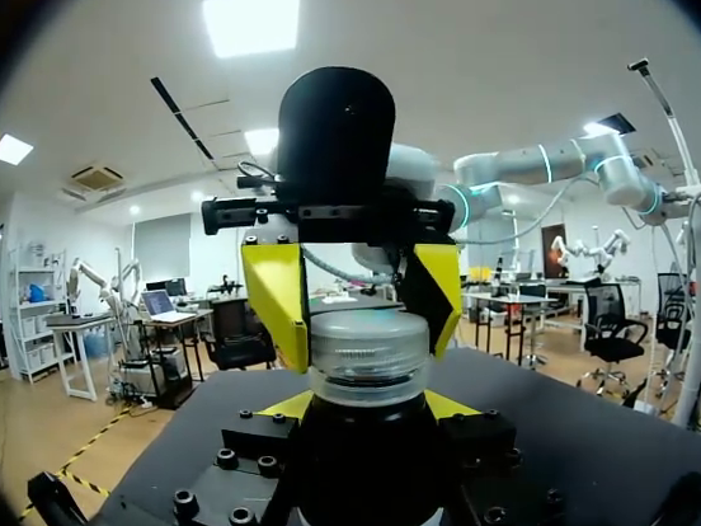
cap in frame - Yes
